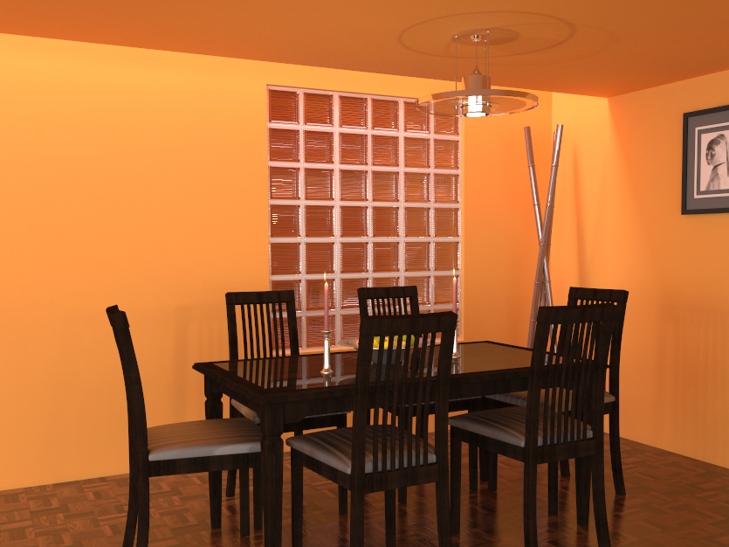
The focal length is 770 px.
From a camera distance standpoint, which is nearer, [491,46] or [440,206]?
[491,46]

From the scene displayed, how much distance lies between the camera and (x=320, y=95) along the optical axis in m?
3.70

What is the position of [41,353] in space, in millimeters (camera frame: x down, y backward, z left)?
(327, -3159, 1320)

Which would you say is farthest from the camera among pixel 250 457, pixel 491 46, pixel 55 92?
pixel 55 92

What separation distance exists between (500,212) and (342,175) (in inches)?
37.3

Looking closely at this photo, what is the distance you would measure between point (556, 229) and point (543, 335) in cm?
218

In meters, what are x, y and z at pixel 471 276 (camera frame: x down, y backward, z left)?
(0.02, -4.11, -0.57)

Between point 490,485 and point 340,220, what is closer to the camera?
point 490,485

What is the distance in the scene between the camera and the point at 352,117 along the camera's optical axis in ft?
12.4

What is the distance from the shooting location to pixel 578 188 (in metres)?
4.15

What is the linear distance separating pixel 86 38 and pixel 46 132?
55cm

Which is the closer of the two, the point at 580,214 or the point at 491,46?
the point at 491,46

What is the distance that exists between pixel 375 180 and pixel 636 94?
52.2 inches

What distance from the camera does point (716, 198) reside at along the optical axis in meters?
3.36

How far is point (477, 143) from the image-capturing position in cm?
410

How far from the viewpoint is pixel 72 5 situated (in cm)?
238

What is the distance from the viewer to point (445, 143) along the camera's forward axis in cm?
403

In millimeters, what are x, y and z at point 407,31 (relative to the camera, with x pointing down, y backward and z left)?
(-833, -2686, -147)

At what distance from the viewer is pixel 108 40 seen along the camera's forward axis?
110 inches

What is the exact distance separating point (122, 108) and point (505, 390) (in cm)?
198

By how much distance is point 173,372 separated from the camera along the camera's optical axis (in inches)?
134

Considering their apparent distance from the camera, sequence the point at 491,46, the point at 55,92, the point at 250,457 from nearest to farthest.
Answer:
1. the point at 250,457
2. the point at 491,46
3. the point at 55,92

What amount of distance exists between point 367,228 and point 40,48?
64.5 inches
